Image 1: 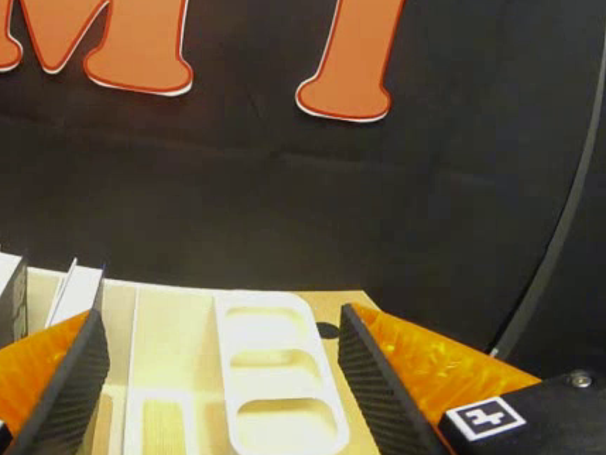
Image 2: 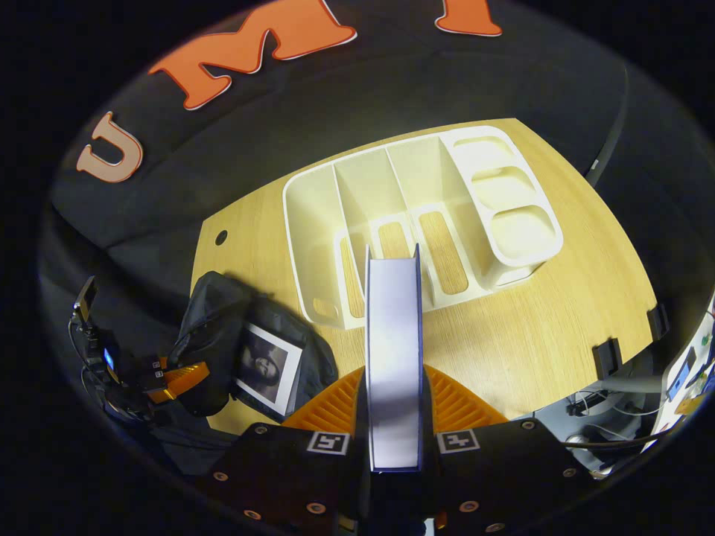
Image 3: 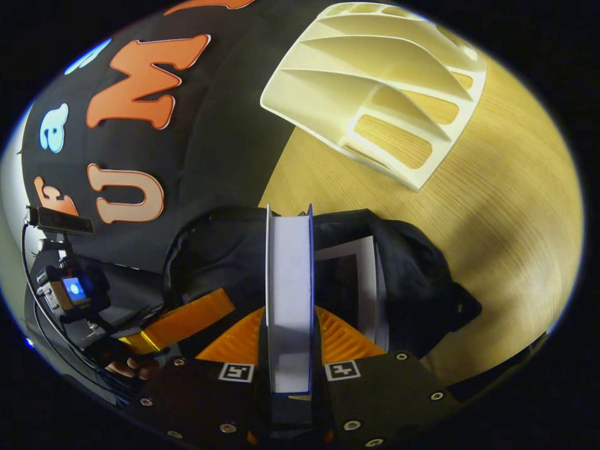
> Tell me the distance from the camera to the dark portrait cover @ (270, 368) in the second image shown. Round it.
Around 15 inches.
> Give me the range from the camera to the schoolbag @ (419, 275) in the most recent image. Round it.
Around 7 inches.
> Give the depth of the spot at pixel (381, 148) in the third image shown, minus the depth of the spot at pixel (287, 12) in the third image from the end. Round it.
-10 inches.
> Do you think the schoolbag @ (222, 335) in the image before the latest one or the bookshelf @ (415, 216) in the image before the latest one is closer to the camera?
The schoolbag.
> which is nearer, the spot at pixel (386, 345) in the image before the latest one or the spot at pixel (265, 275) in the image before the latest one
The spot at pixel (386, 345) in the image before the latest one.
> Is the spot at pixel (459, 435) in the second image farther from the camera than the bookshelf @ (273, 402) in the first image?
No.
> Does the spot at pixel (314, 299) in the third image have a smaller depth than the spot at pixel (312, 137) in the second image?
Yes.
